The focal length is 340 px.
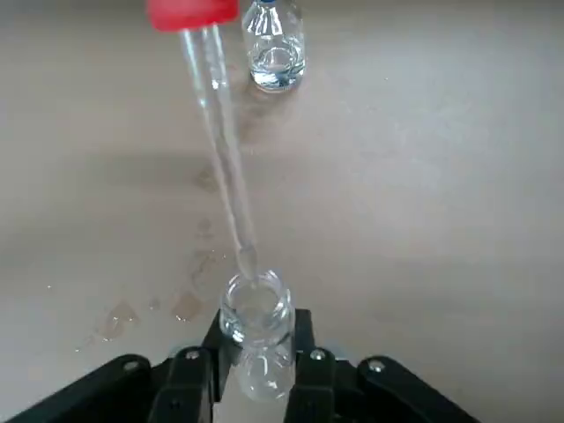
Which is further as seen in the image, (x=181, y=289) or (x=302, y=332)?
(x=181, y=289)

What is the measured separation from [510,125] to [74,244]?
0.412m

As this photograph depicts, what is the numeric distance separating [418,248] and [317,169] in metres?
0.110

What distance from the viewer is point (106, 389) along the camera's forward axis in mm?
92

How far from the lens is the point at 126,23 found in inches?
16.60

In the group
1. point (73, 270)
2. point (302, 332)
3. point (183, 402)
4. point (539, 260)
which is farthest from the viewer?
point (73, 270)

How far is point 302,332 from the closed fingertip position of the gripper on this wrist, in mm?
35

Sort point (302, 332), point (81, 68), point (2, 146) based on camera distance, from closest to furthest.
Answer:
1. point (302, 332)
2. point (2, 146)
3. point (81, 68)

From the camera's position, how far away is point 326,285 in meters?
0.269

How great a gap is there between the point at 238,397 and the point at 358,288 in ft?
0.388

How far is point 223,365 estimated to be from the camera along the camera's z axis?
125 mm

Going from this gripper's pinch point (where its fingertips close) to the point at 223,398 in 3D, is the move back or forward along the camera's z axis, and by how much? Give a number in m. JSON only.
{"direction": "forward", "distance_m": 0.087}

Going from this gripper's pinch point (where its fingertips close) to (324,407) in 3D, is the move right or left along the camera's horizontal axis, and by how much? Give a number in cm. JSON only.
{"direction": "right", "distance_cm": 1.8}

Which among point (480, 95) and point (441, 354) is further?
point (480, 95)

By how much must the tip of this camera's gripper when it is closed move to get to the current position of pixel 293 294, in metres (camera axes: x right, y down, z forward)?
(0.016, 0.011, 0.113)

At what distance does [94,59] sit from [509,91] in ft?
1.485

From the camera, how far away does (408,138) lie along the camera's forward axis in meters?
0.317

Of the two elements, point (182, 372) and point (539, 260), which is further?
point (539, 260)

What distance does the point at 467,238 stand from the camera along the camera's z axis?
274 millimetres

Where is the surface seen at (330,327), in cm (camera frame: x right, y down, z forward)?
(3.5, 8.3, 25.6)

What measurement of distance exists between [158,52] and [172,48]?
0.056 feet

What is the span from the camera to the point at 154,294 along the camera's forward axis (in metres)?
0.278

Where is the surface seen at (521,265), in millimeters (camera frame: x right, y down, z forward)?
(184, 38, 262)

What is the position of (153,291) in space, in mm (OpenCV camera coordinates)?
(-106, 61, 280)

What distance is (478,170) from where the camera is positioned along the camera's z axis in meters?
0.298

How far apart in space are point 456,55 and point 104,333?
1.388 feet

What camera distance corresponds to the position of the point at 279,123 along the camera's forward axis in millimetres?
337
